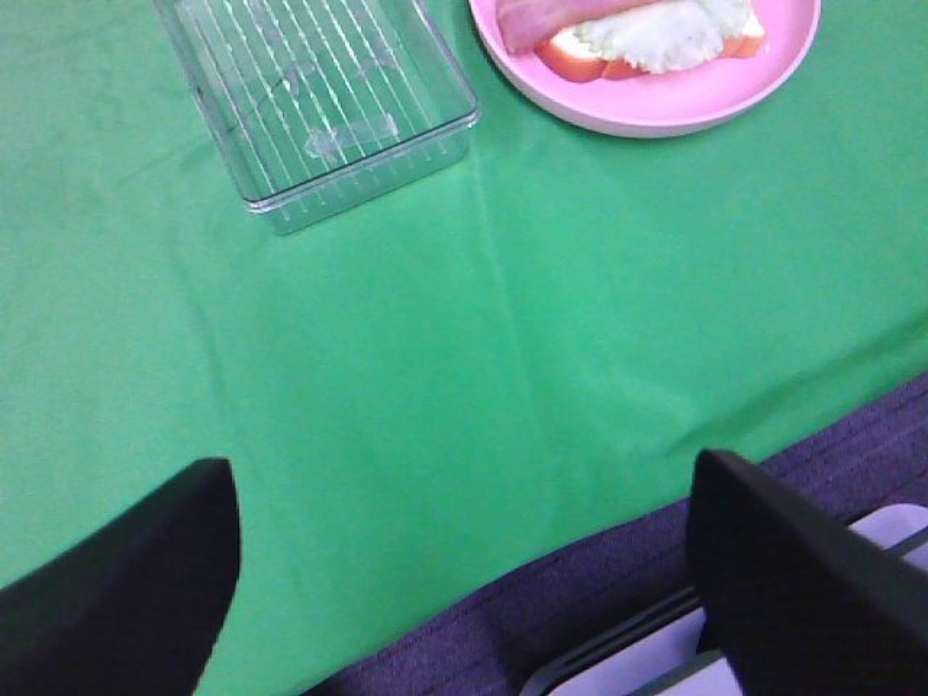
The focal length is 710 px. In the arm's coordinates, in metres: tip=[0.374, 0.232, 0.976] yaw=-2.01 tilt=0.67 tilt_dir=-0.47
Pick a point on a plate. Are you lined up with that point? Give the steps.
Plate: pixel (653, 110)
Spot straight below the gripper: (433, 528)
Error right in the picture ~ 0.126 m
Error up in the picture ~ 0.240 m
Picture right, in the arm's axes = (cos(yaw), sin(yaw)) = (cos(-2.01), sin(-2.01)) = (-0.425, -0.905)
Picture up, in the arm's axes = (-sin(yaw), cos(yaw)) = (0.905, -0.425)
Move = error right * picture right + error up * picture up = 0.126 * (-0.425, -0.905) + 0.240 * (0.905, -0.425) = (0.164, -0.216) m
Goal = tip + move = (0.374, 0.232) + (0.164, -0.216) = (0.538, 0.016) m
Distance to move = sqrt(0.164**2 + (-0.216)**2) = 0.271 m
Lined up (within 0.02 m)? 0.271 >= 0.02, so no
